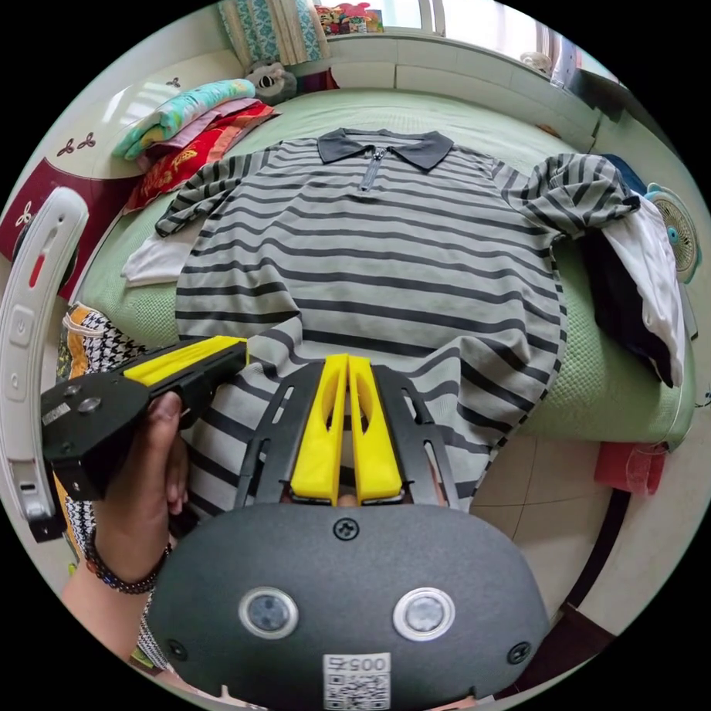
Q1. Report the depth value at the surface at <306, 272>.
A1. 8.4 in

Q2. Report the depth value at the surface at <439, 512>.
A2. 1.8 in

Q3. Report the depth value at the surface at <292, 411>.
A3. 3.2 in

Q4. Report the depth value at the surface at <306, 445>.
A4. 2.7 in

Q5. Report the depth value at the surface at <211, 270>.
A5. 9.0 in

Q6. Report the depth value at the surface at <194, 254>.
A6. 9.5 in

